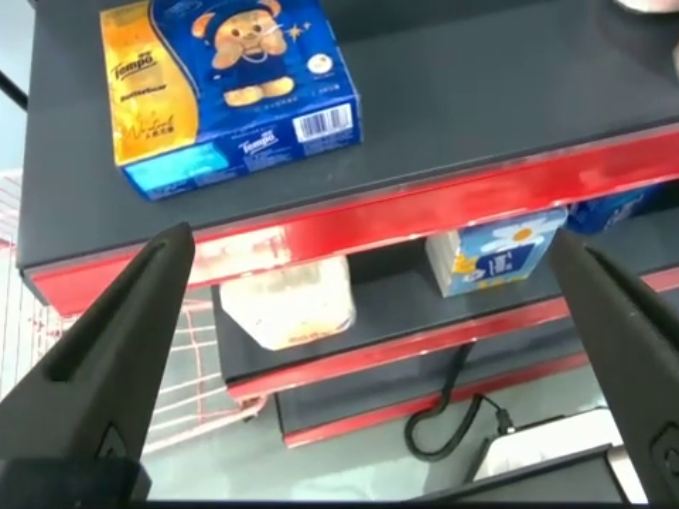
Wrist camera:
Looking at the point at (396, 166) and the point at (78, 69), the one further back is the point at (78, 69).
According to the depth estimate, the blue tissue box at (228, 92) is 298 mm from the camera.
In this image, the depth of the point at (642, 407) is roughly 88 mm.
